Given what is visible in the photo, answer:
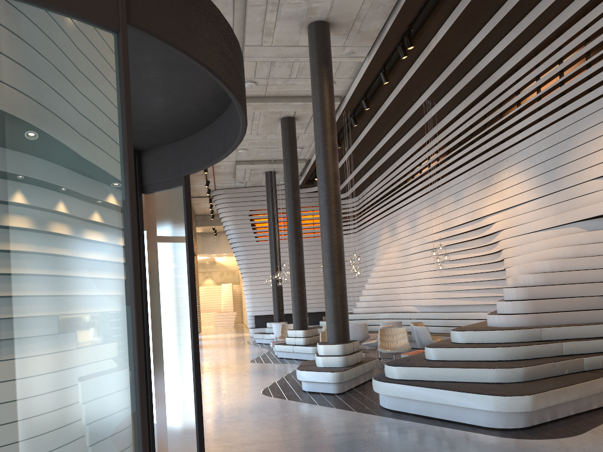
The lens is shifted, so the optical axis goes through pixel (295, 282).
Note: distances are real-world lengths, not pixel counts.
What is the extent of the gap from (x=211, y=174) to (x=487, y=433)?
15.4 metres

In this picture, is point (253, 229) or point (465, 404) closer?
point (465, 404)

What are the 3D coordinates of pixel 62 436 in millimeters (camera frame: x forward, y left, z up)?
(1525, 684, -453)

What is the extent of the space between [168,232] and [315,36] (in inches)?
232

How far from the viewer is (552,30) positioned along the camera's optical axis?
7799mm

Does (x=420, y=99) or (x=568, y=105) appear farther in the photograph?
(x=420, y=99)

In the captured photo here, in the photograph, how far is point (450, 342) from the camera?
7218 mm

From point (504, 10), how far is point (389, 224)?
8.65 meters

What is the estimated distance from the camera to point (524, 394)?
5.20 metres

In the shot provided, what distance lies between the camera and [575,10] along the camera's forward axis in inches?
286

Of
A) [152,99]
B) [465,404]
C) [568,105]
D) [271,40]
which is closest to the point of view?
[152,99]

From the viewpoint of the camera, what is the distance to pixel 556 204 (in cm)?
807

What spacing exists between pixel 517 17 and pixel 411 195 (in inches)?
263

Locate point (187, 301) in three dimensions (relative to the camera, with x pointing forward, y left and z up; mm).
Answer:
(3982, 828, -145)

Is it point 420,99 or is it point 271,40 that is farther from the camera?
point 420,99

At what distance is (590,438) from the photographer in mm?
4828

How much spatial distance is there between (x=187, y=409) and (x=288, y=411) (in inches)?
117

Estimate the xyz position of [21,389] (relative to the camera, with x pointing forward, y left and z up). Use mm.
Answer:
(1462, 772, -304)

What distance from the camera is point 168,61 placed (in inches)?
105

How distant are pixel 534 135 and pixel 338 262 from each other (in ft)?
12.6

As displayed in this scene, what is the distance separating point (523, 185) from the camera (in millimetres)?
8910

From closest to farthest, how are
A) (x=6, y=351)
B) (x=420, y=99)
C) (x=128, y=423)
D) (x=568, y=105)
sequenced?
(x=6, y=351) → (x=128, y=423) → (x=568, y=105) → (x=420, y=99)

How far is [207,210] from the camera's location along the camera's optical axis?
25.9 metres
